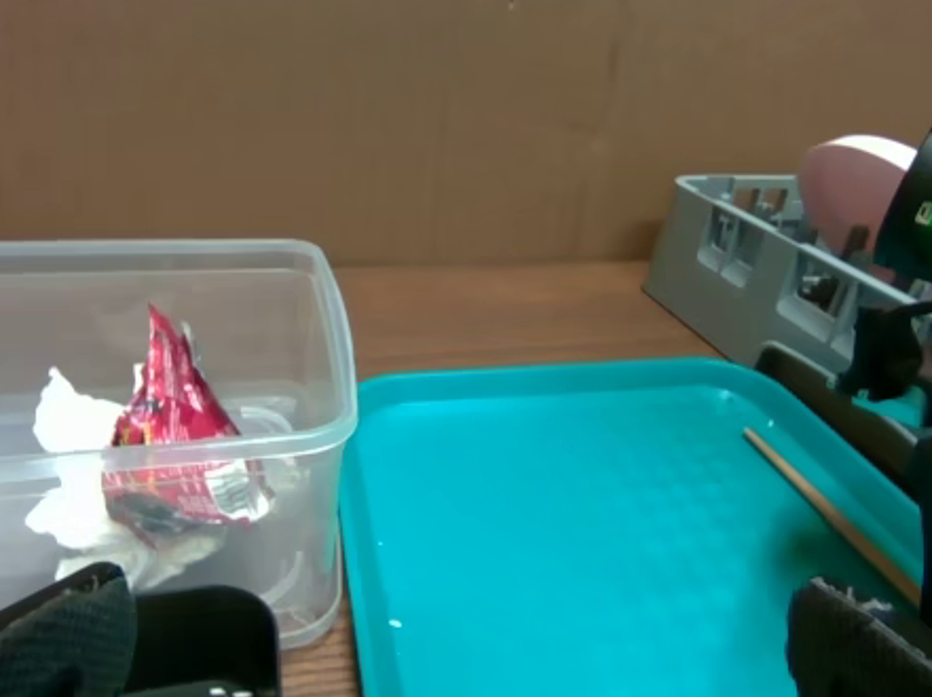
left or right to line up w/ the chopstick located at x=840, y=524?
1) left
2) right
2
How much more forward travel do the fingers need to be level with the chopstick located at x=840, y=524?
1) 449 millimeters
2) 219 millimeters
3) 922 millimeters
2
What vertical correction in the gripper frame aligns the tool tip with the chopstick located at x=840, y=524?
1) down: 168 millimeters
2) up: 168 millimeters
1
